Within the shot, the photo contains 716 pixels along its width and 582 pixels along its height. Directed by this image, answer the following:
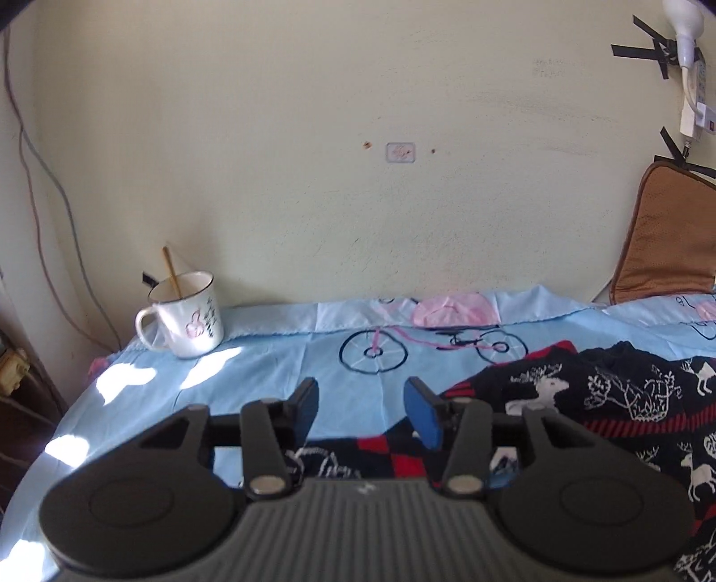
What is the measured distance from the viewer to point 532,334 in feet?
1.255

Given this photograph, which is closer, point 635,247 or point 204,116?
point 204,116

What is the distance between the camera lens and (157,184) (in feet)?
1.189

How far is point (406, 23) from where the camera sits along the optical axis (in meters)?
0.269

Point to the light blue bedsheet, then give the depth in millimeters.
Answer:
(278, 372), 348 millimeters

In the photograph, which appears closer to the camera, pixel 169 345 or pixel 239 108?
pixel 239 108

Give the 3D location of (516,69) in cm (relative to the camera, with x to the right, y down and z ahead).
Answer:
(17.9, -28.4, 29.1)

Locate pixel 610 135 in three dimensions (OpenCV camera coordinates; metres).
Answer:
(0.337, -0.237, 0.319)

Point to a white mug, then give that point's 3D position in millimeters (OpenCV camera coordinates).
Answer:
(184, 320), at (-214, 15, 352)

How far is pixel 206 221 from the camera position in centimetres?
39.6

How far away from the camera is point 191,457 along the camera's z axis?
0.064 m

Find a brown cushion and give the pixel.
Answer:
[667, 242]

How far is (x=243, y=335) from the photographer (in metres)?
0.410

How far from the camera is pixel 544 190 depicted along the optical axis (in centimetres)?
37.1

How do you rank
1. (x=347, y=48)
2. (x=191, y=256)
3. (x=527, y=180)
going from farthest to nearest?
(x=191, y=256) → (x=527, y=180) → (x=347, y=48)

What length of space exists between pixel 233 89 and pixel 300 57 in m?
0.088

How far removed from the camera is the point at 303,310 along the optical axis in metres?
0.446

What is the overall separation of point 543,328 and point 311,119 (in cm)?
38.5

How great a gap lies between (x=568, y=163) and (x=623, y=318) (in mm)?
235

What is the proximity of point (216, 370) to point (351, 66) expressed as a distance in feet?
1.218
